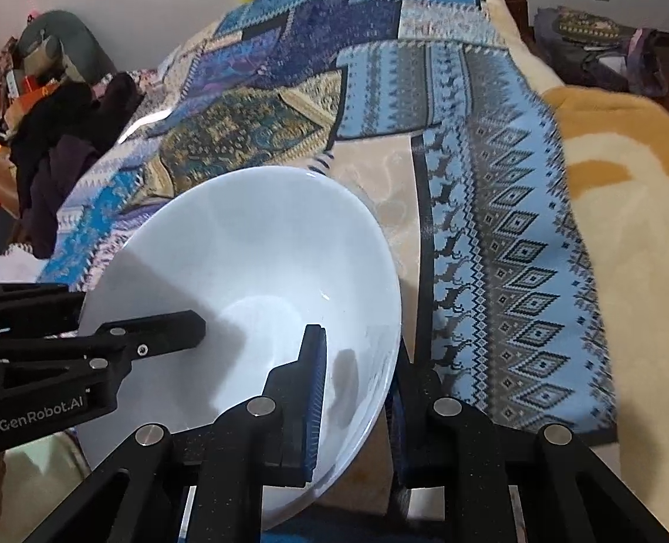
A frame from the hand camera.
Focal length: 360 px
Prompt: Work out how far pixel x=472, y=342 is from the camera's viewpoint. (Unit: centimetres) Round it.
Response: about 16 cm

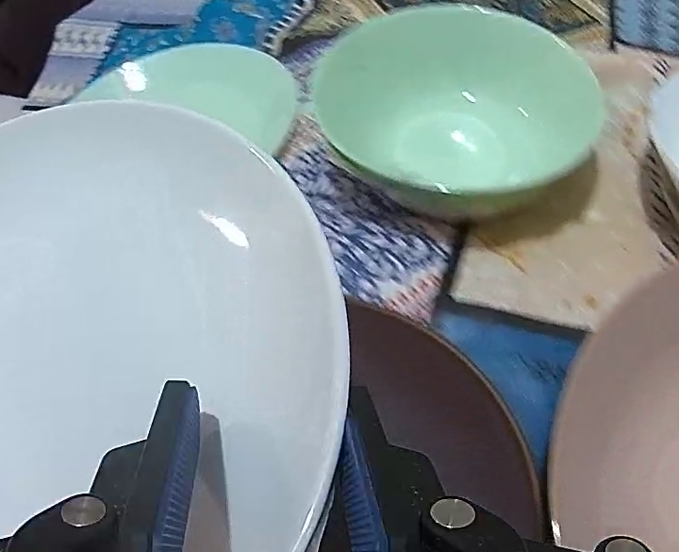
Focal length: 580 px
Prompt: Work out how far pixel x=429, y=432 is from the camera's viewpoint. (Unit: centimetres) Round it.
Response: about 20 cm

